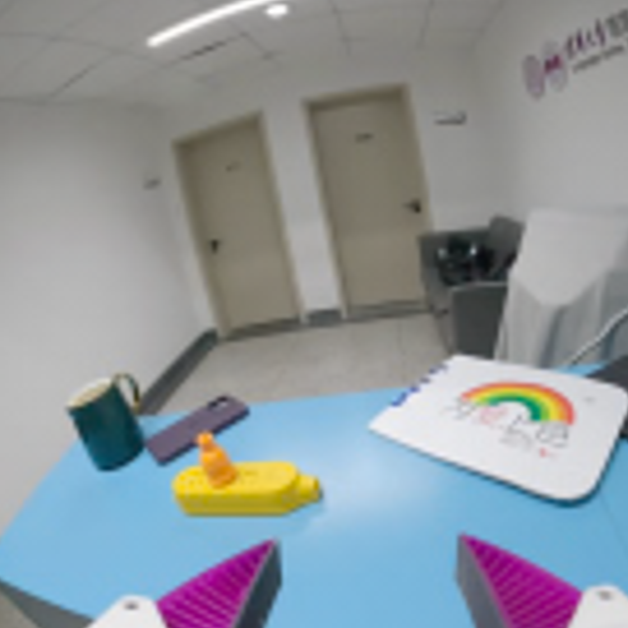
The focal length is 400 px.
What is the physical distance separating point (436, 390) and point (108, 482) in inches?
19.35

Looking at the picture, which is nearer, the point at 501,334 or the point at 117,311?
the point at 501,334

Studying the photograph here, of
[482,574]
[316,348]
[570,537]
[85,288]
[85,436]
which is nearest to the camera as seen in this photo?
[482,574]

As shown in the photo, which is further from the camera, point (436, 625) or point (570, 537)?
point (570, 537)

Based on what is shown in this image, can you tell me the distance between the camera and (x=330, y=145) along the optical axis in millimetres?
3453

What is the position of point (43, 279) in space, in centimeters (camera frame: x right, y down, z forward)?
(-159.9, -28.4, 198.3)

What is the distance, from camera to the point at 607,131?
4.167 ft

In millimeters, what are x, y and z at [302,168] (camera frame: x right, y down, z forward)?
(-125, -1315, 3472)

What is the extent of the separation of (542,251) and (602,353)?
352mm

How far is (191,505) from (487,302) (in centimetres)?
155.0

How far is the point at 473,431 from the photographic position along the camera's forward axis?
42.1cm

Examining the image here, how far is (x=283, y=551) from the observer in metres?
0.33

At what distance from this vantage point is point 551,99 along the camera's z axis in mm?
1707

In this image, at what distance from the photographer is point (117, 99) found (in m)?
2.74

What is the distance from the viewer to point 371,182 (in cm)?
349.3

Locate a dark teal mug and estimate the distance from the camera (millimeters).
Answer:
[108,422], 516 millimeters

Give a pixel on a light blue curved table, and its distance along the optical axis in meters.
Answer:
[117,542], 0.372 meters

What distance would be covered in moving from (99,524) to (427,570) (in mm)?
400

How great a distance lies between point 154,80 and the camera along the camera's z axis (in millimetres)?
2690
